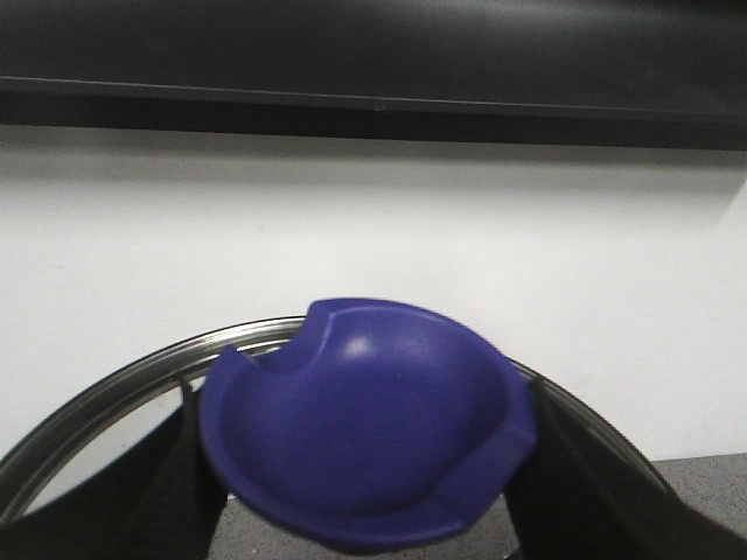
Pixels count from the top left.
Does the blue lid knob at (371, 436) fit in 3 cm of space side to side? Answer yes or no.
no
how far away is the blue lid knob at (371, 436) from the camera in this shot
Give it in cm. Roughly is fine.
11
